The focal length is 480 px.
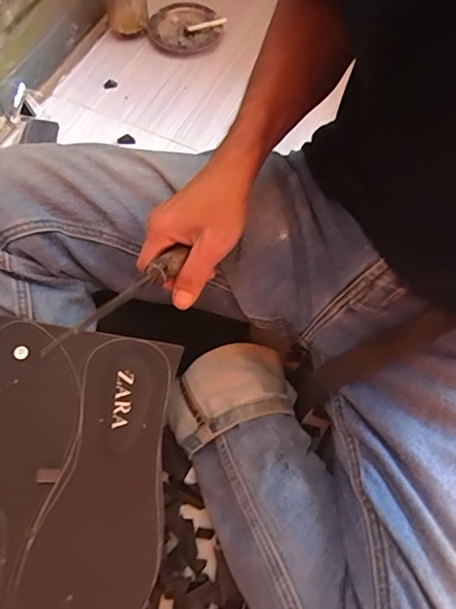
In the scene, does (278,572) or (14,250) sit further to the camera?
(14,250)

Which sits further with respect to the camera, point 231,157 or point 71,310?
point 71,310

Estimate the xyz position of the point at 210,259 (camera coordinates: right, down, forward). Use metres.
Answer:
(-0.014, -0.035, 0.377)

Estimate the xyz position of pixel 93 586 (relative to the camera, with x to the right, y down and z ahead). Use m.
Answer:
(-0.103, 0.215, 0.370)

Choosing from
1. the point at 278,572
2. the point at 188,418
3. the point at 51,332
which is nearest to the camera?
the point at 278,572

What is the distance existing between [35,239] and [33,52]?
0.426 meters

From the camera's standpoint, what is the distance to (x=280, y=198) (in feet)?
1.510

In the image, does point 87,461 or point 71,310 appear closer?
point 87,461

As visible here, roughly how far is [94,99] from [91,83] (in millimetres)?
37

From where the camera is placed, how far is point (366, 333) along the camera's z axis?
0.413 m

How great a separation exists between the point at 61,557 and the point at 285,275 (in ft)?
0.966

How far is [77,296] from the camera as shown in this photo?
447 mm

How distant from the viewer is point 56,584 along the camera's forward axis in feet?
1.208

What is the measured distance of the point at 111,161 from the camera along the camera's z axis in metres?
0.443

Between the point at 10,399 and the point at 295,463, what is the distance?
0.247m

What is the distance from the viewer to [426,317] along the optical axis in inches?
15.39

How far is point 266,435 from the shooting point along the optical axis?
434 millimetres

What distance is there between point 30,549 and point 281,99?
0.408m

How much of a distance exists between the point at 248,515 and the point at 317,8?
417mm

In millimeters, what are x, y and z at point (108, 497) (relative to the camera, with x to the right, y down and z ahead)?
(-96, 154, 386)

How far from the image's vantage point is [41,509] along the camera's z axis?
38.0 centimetres

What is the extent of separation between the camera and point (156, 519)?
38.1 cm

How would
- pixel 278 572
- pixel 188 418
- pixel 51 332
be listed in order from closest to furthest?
pixel 278 572 → pixel 51 332 → pixel 188 418
